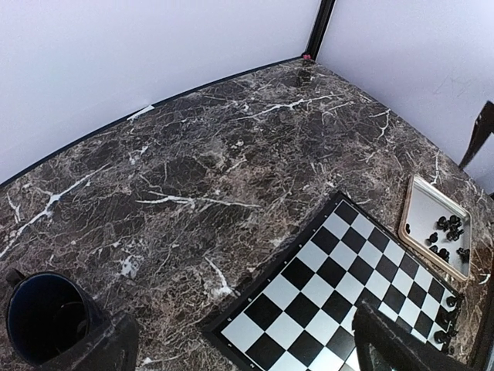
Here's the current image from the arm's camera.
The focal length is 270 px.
What is the distance that the fingertips are from the chessboard located at 289,324? No need to be exact.
Answer:
Approx. 20 cm.
